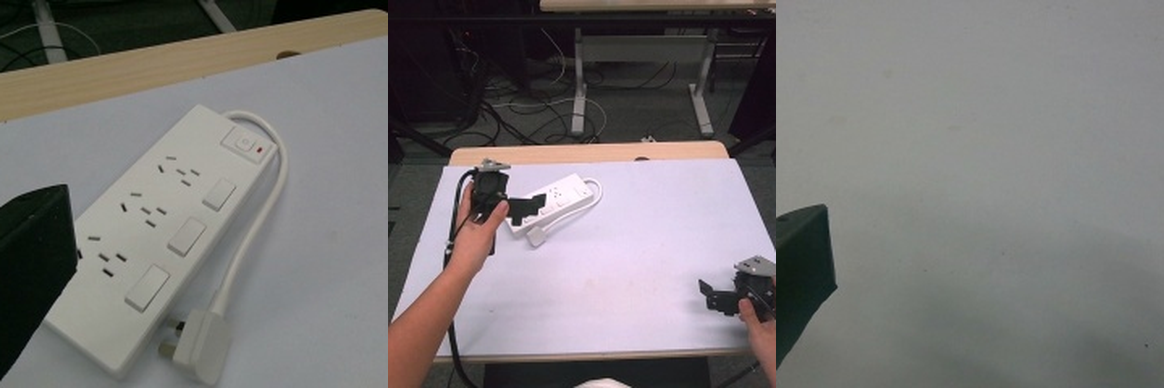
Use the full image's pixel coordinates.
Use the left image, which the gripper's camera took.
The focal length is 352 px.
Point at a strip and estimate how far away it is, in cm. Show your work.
Location: (162, 235)
Edges: (102, 195), (199, 262)
Apparent size = sqrt((199 - 102)^2 + (262 - 195)^2) = 118 px
Actual size ≈ 8.6 cm
Depth = focal length * actual size / apparent size = 352 * 8.6 / 118 = 25.7 cm
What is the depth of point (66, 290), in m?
0.212
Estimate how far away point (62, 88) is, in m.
0.369
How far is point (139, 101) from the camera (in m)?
0.349
